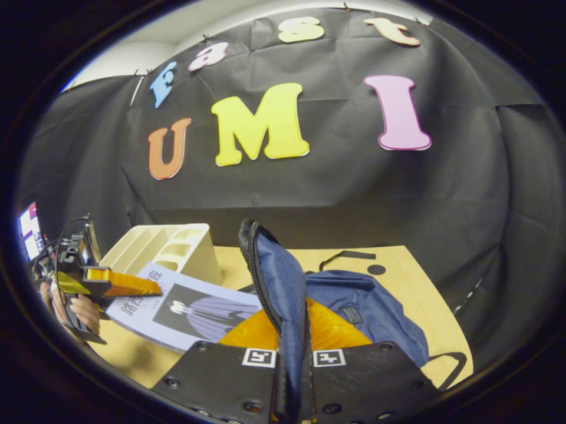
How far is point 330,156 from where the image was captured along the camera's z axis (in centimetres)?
53.9

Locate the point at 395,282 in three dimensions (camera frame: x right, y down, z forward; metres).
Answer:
(0.291, 0.199, 0.406)

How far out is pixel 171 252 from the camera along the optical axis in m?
0.404

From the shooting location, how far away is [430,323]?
23.6 centimetres

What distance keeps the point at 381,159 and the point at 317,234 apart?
1.110 feet

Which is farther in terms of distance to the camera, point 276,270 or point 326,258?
point 326,258

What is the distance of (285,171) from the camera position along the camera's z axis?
1.966 feet

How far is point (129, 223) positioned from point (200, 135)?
0.824 m

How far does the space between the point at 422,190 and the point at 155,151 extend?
1124mm

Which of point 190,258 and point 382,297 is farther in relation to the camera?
point 190,258

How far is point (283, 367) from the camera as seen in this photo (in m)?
0.055

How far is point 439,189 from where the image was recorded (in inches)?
17.86

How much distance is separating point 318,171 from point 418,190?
32.0 cm

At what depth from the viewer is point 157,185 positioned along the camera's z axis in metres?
0.798

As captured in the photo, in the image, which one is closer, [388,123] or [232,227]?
[388,123]

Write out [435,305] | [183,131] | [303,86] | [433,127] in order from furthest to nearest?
[183,131] > [303,86] > [433,127] > [435,305]

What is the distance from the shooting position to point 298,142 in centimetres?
56.4

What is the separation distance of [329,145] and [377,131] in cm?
14.9

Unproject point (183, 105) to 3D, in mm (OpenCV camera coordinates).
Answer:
(-463, -574, 677)

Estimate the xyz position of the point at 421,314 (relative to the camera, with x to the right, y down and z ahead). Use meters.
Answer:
(0.288, 0.235, 0.269)

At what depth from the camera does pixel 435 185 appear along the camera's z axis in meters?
0.455

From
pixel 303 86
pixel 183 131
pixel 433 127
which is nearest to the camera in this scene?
pixel 433 127

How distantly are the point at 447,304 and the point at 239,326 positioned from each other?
873 mm
